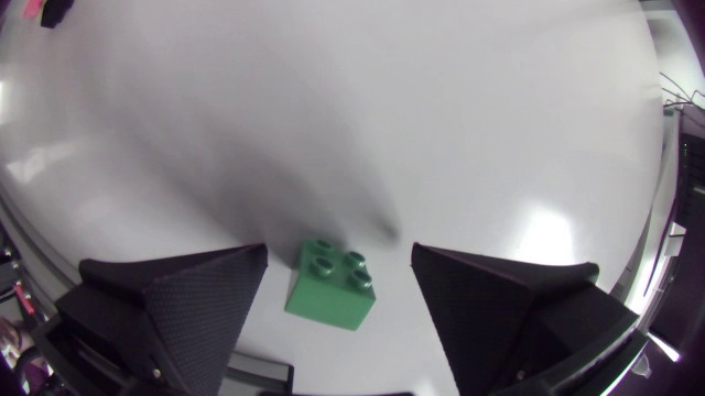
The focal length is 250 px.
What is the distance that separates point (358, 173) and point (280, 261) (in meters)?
0.057

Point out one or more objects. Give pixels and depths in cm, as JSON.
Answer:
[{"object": "green brick", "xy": [329, 288], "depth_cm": 8.8}]

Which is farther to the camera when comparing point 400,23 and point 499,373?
point 400,23

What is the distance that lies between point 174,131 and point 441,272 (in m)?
0.128

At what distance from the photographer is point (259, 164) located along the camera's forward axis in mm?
105

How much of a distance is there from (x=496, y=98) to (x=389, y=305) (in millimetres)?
127

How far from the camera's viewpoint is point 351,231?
0.381 ft

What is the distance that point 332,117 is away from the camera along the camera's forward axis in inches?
4.06

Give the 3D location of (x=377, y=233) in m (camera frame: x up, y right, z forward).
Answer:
(-0.023, 0.017, 0.118)

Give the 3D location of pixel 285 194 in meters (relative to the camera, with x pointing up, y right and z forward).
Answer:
(-0.004, -0.025, 0.110)

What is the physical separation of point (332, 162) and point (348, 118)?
2.0cm

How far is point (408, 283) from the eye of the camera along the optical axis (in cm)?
12.6

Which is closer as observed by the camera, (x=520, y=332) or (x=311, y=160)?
(x=520, y=332)

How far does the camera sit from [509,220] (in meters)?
0.123

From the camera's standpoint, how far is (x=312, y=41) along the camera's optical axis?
0.310ft

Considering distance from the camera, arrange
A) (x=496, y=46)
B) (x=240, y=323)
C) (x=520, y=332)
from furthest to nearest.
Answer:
1. (x=496, y=46)
2. (x=240, y=323)
3. (x=520, y=332)

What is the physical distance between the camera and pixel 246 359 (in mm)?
130

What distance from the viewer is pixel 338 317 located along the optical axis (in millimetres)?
93
